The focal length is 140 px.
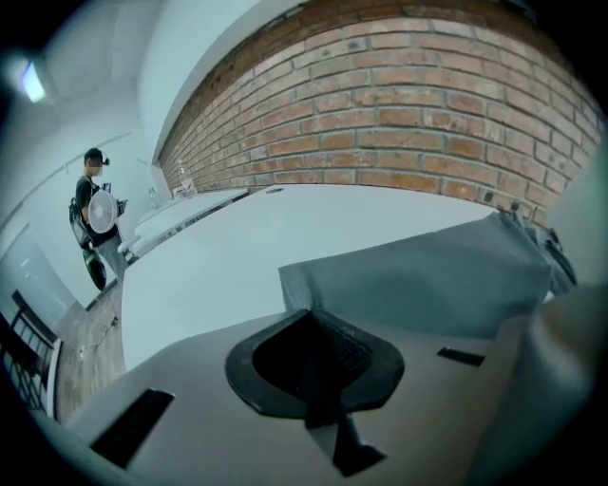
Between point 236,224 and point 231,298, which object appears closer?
point 231,298

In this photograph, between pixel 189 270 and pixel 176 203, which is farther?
pixel 176 203

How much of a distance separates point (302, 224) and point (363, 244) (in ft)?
0.38

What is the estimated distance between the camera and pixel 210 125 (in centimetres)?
59.8

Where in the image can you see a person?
(84,193)

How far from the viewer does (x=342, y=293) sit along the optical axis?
0.12m

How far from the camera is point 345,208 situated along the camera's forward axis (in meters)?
0.29

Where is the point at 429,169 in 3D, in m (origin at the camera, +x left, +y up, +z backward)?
(-0.331, 0.195, -0.292)

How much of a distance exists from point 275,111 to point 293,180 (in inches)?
10.97

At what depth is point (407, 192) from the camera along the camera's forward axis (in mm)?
341

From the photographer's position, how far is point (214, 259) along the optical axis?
8.06 inches

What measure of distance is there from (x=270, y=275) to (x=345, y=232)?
0.13 m

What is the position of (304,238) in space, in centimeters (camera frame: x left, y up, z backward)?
(0.5, 0.4, -21.9)

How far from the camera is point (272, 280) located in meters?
0.16

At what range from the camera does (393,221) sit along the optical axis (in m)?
0.23

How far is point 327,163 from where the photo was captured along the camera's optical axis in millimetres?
440

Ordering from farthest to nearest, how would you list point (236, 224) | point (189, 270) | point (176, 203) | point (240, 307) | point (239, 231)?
1. point (176, 203)
2. point (236, 224)
3. point (239, 231)
4. point (189, 270)
5. point (240, 307)

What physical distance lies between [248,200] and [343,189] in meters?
0.31
